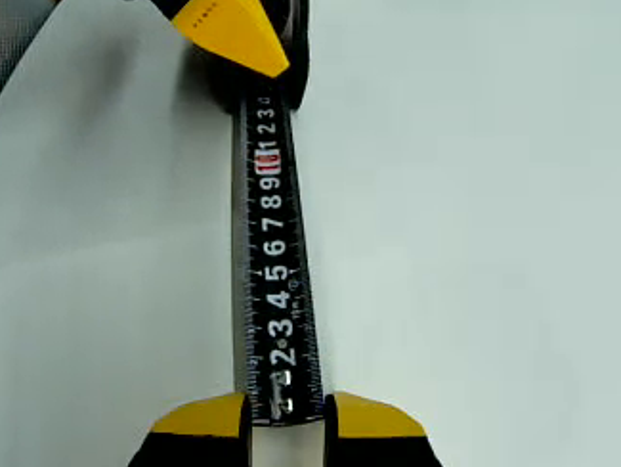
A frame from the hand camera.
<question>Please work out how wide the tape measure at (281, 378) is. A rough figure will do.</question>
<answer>1 inch</answer>
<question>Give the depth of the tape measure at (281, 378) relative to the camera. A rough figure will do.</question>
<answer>4 inches</answer>
